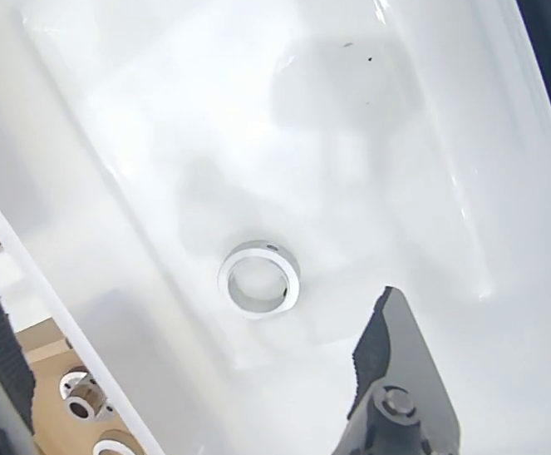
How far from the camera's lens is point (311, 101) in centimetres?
22.2

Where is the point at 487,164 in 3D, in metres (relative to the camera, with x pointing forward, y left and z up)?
(0.222, -0.101, 0.030)

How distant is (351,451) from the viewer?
3.08 inches

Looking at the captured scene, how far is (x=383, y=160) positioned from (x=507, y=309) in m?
0.109

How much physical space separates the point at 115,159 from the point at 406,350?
204 millimetres

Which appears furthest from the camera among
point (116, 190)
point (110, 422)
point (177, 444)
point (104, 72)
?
point (110, 422)

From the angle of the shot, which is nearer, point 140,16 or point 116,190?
point 140,16

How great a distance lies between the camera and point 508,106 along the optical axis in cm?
21.3

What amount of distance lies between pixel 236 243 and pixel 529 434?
166mm

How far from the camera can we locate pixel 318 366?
0.896ft

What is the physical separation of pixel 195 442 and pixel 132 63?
222mm

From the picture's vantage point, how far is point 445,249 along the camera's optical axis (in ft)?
0.781

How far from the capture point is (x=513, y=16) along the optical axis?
12.1 cm

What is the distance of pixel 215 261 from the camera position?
0.257 m

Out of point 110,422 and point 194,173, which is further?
point 110,422

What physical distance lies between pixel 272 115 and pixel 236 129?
0.068 feet

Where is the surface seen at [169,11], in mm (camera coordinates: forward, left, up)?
(213, 55, 114)

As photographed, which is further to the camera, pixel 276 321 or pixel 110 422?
pixel 110 422

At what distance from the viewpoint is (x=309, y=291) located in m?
0.256

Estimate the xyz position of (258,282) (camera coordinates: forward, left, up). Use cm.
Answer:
(25.4, 1.0, -3.4)

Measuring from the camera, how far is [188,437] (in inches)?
8.46

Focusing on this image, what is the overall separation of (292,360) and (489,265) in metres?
0.127

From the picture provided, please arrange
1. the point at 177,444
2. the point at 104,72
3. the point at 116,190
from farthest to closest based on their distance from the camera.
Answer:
the point at 116,190 > the point at 104,72 > the point at 177,444
